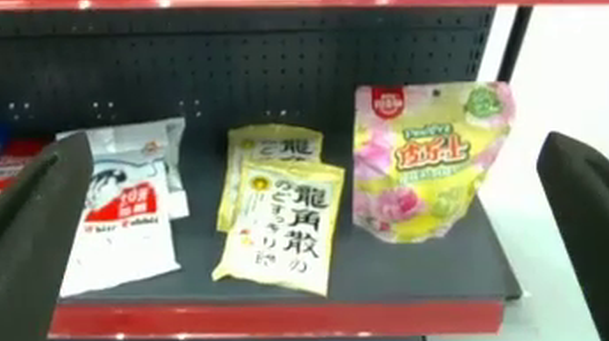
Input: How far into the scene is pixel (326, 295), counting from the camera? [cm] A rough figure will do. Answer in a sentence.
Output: The depth is 67 cm.
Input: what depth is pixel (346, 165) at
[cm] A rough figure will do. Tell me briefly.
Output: About 83 cm from the camera.
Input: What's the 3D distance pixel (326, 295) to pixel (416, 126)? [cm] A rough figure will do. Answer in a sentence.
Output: They're about 22 cm apart.
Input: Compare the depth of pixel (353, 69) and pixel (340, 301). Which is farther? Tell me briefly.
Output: Looks like pixel (353, 69).
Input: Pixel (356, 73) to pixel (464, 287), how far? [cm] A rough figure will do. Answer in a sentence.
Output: I'd say 32 cm.
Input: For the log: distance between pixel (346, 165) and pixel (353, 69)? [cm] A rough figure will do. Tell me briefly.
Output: Straight line: 13 cm.
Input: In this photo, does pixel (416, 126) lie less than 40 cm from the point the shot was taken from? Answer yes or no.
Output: no
